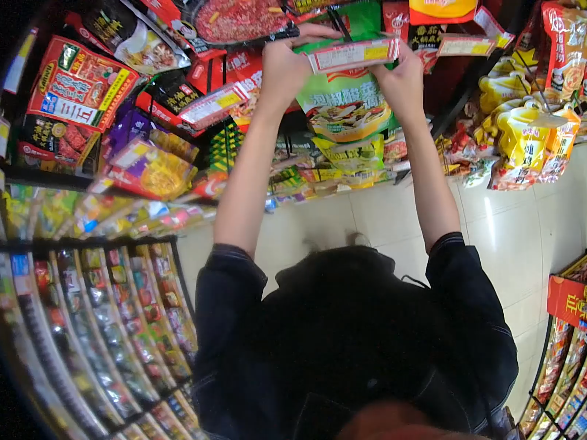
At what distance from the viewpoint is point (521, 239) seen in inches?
37.98

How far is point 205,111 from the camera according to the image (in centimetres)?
26.9

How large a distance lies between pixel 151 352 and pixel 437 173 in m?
1.814

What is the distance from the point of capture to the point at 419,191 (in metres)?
0.330

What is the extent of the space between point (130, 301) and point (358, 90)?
68.02 inches

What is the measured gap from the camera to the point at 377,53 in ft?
0.649

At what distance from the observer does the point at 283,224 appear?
1.519 meters

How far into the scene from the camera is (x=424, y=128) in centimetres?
25.8

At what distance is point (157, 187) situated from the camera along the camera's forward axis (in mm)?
544

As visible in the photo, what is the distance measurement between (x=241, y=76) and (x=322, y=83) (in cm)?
18.1

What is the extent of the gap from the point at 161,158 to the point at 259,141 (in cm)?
35.3

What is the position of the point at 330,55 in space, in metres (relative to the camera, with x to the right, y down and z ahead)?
(0.036, -0.185, 0.202)

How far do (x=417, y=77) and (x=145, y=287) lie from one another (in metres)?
1.841

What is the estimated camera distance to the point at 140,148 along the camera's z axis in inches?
11.60

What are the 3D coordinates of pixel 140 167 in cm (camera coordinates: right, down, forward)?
(-40.7, -13.2, 48.2)

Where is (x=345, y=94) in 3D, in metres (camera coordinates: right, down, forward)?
(0.076, -0.197, 0.306)

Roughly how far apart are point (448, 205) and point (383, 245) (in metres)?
1.266

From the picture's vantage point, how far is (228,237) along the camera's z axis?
34.4 cm

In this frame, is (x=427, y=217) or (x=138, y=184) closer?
(x=427, y=217)
